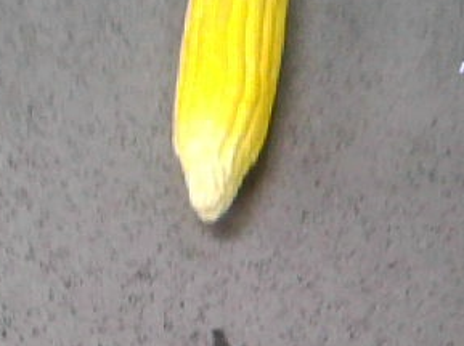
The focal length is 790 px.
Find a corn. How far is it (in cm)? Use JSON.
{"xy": [233, 37], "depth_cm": 35.8}
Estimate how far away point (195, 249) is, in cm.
33.8
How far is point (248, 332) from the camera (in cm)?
31.3
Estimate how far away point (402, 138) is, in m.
0.381
